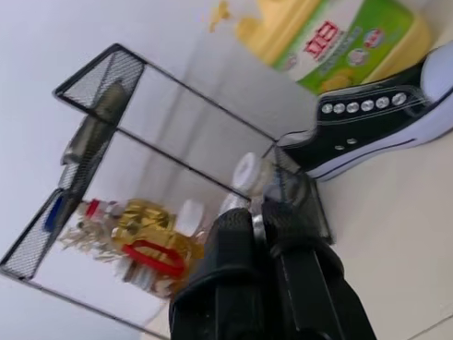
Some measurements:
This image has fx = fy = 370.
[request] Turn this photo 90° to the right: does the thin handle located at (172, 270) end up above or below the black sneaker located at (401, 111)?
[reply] above
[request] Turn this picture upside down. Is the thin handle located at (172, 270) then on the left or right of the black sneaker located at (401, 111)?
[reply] right
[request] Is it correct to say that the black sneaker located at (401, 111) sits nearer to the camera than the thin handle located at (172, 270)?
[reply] yes
